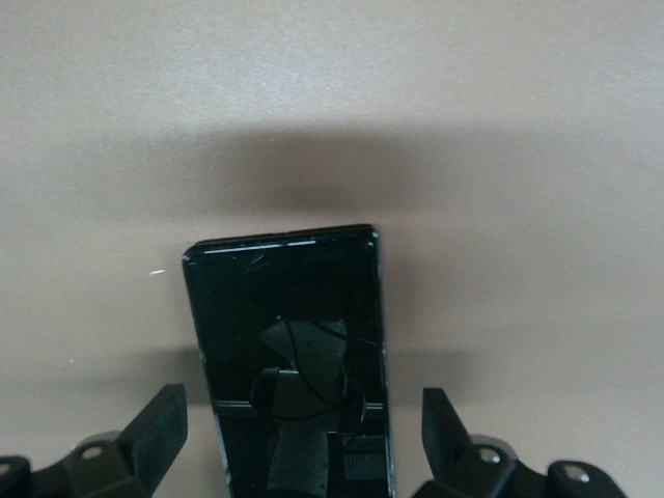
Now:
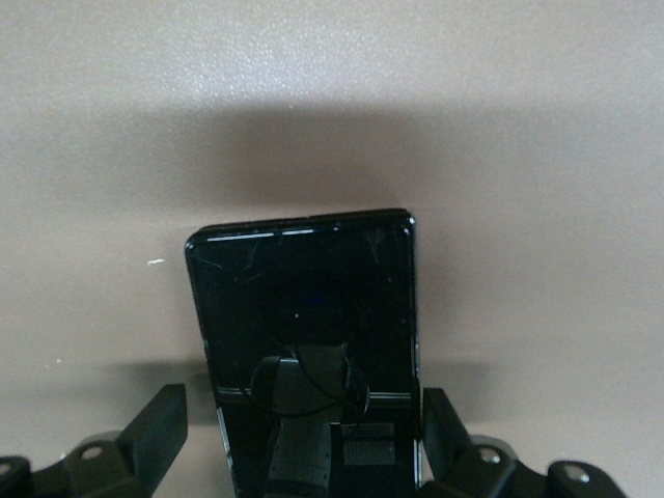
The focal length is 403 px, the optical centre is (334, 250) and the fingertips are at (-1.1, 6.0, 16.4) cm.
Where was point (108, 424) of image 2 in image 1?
[115, 416]
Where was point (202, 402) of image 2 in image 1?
[201, 396]
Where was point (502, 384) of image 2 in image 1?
[482, 369]
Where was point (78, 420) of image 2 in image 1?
[88, 413]
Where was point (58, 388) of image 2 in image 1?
[71, 383]
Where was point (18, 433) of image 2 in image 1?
[32, 425]
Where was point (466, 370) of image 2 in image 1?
[448, 358]
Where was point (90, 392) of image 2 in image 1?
[100, 386]
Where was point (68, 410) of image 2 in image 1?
[79, 403]
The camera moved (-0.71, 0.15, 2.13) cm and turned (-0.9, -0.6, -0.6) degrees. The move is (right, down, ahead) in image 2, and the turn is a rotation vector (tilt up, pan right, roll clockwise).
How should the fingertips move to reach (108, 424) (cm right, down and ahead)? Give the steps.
In image 1: (115, 416)
Lens distortion: small
Without the rotation = (115, 416) rotated by (0.9, 0.6, 0.6) degrees = (120, 405)
Parallax in y = 405 − 424 = -19 px
Pixels from centre = 405 − 250 = 155 px
Depth = (focal length × move down − pixels from centre × move ahead) / parallax = (403 × 0.15 − 155 × 2.13) / (-19) = (60.45 − 330.15) / (-19) = -269.7 / (-19) = 14.2 cm
Right of the camera ≈ -8.1 cm
Down from the camera ≈ 6.2 cm
From the fingertips = (right, down, depth) − fingertips = (-8.1, 6.2, 14.2) − (-1.1, 6.0, 16.4) = (-7.0, 0.2, -2.2) cm
If I closed now, would that point be between the fingertips? no
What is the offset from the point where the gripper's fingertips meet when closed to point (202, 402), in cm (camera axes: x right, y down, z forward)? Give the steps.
In image 1: (201, 396)
Lens distortion: small
Without the rotation = (201, 396) rotated by (0.9, 0.6, 0.6) degrees = (205, 387)
Parallax in y = 387 − 402 = -15 px
Pixels from centre = 387 − 250 = 137 px
Depth = (focal length × move down − pixels from centre × move ahead) / parallax = (403 × 0.15 − 137 × 2.13) / (-15) = (60.45 − 291.81) / (-15) = -231.36 / (-15) = 15.4 cm
Right of the camera = (x − centre x) × depth / focal length = (202 − 334) × 15.4 / 403 = -5.0 cm
Down from the camera = (y − centre y) × depth / focal length = (402 − 250) × 15.4 / 403 = 5.8 cm
From the fingertips = (right, down, depth) − fingertips = (-5.0, 5.8, 15.4) − (-1.1, 6.0, 16.4) = (-3.9, -0.2, -1.0) cm
If I closed now, would that point be between the fingertips? maybe
